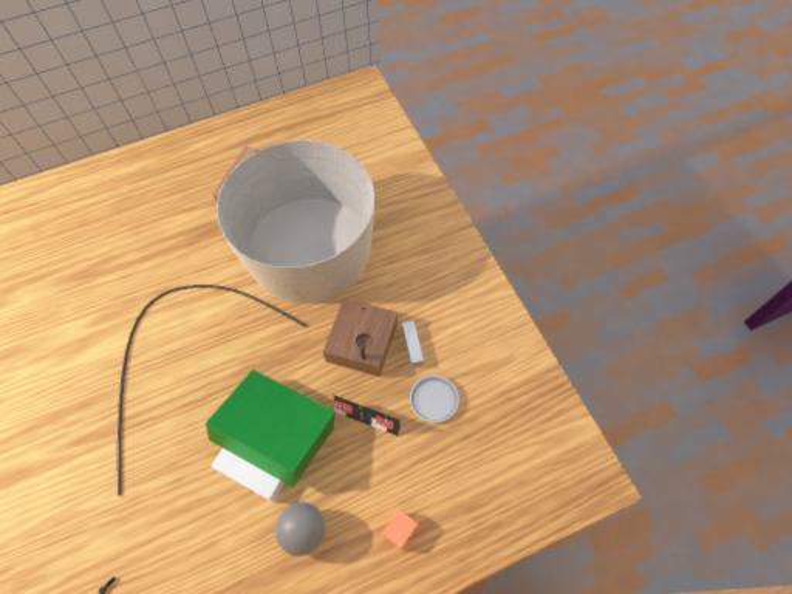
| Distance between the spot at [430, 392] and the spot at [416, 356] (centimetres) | 6 |
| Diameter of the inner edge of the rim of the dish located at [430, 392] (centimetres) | 7 |
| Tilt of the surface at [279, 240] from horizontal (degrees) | 0 |
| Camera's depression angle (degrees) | 62 |
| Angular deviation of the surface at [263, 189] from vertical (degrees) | 7 |
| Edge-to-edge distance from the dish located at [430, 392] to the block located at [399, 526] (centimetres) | 13 |
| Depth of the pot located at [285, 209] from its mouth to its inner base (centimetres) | 13 |
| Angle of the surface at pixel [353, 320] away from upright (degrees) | 90 |
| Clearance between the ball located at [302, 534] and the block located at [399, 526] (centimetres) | 7 |
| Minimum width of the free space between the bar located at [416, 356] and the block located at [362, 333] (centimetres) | 1 |
